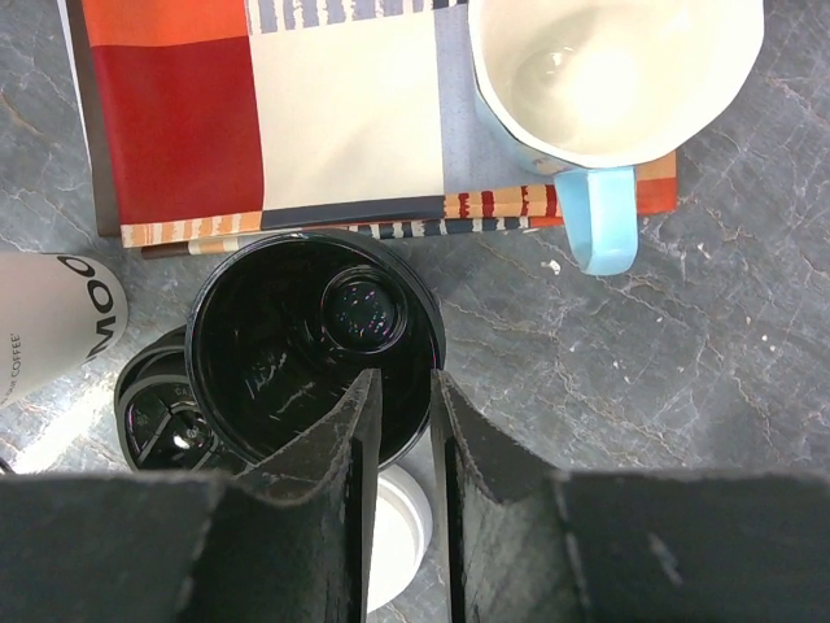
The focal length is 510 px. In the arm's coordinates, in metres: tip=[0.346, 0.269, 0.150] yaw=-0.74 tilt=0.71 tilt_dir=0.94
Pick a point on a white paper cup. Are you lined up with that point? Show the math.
White paper cup: at (61, 301)
Where the gripper would land if it went straight down: (432, 311)
Offset right in the picture ≈ -0.181 m
Offset up in the picture ≈ 0.012 m
Picture right, in the arm's axes = (cos(yaw), sin(yaw)) = (cos(-0.74), sin(-0.74)) = (0.738, -0.674)
Picture up, in the arm's axes = (-sin(yaw), cos(yaw)) = (0.674, 0.738)
Move = offset right × picture right + offset up × picture up = -0.181 × (0.738, -0.674) + 0.012 × (0.674, 0.738) = (-0.125, 0.131) m
New position = tip + move = (0.346, 0.269) + (-0.125, 0.131) = (0.221, 0.400) m
Distance to move = √((-0.125)² + 0.131²) = 0.181 m
Lined up (within 0.02 m)? 0.181 ≥ 0.02, so no
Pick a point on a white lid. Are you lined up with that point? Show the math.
White lid: at (402, 512)
Where the gripper would land if it went straight down: (432, 311)
Offset right in the picture ≈ -0.016 m
Offset up in the picture ≈ -0.108 m
Picture right, in the arm's axes = (cos(yaw), sin(yaw)) = (cos(-0.74), sin(-0.74)) = (0.738, -0.674)
Picture up, in the arm's axes = (-sin(yaw), cos(yaw)) = (0.674, 0.738)
Move = offset right × picture right + offset up × picture up = -0.016 × (0.738, -0.674) + (-0.108) × (0.674, 0.738) = (-0.085, -0.069) m
New position = tip + move = (0.346, 0.269) + (-0.085, -0.069) = (0.261, 0.200) m
Distance to move = √((-0.085)² + (-0.069)²) = 0.109 m
Lined up (within 0.02 m)? 0.109 ≥ 0.02, so no
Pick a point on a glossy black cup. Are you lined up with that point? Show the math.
Glossy black cup: at (306, 310)
Where the gripper would land if it went straight down: (432, 311)
Offset right in the picture ≈ -0.057 m
Offset up in the picture ≈ 0.008 m
Picture right, in the arm's axes = (cos(yaw), sin(yaw)) = (cos(-0.74), sin(-0.74)) = (0.738, -0.674)
Picture up, in the arm's axes = (-sin(yaw), cos(yaw)) = (0.674, 0.738)
Move = offset right × picture right + offset up × picture up = -0.057 × (0.738, -0.674) + 0.008 × (0.674, 0.738) = (-0.037, 0.044) m
New position = tip + move = (0.346, 0.269) + (-0.037, 0.044) = (0.309, 0.313) m
Distance to move = √((-0.037)² + 0.044²) = 0.057 m
Lined up (within 0.02 m)? 0.057 ≥ 0.02, so no
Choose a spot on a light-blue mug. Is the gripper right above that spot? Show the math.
Light-blue mug: at (594, 87)
Where the gripper would land if it went straight down: (432, 311)
Offset right in the picture ≈ 0.079 m
Offset up in the picture ≈ 0.113 m
Picture right, in the arm's axes = (cos(yaw), sin(yaw)) = (cos(-0.74), sin(-0.74)) = (0.738, -0.674)
Picture up, in the arm's axes = (-sin(yaw), cos(yaw)) = (0.674, 0.738)
Move = offset right × picture right + offset up × picture up = 0.079 × (0.738, -0.674) + 0.113 × (0.674, 0.738) = (0.134, 0.030) m
New position = tip + move = (0.346, 0.269) + (0.134, 0.030) = (0.480, 0.299) m
Distance to move = √(0.134² + 0.030²) = 0.137 m
Lined up (within 0.02 m)? 0.137 ≥ 0.02, so no
